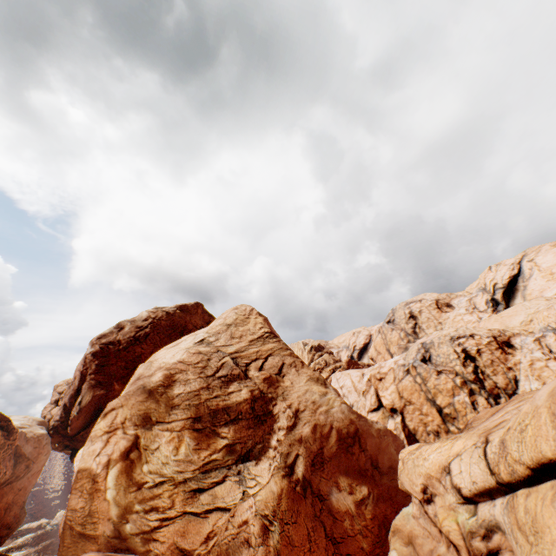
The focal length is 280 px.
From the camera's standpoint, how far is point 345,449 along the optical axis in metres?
22.5

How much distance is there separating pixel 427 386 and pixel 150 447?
3624cm

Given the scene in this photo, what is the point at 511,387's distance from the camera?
116 ft

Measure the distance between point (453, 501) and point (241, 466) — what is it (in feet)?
48.6

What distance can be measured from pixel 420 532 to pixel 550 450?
380 inches

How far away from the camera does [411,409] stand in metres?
40.9

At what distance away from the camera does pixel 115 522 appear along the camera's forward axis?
62.5ft

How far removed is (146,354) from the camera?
4559 centimetres

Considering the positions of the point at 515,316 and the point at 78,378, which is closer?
the point at 78,378

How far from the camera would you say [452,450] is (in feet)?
43.8

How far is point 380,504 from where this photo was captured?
2072 centimetres

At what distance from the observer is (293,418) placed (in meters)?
23.9

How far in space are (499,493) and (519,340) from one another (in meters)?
37.3

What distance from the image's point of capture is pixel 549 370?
34.3 m

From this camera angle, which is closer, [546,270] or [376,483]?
[376,483]

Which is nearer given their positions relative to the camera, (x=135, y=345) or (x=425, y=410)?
(x=425, y=410)

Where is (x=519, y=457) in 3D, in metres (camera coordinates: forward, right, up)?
(9.89, 8.61, -6.38)

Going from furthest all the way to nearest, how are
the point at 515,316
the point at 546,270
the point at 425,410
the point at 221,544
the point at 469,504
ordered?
the point at 546,270
the point at 515,316
the point at 425,410
the point at 221,544
the point at 469,504

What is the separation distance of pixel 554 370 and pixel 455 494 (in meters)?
33.6

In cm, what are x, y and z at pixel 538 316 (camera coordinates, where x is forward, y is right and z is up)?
(3997, 3741, -556)

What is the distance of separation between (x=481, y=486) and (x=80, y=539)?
975 inches

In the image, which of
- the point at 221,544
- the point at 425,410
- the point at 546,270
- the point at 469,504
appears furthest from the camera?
the point at 546,270

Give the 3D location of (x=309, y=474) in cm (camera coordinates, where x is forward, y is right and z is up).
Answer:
(2133, 243, -1510)
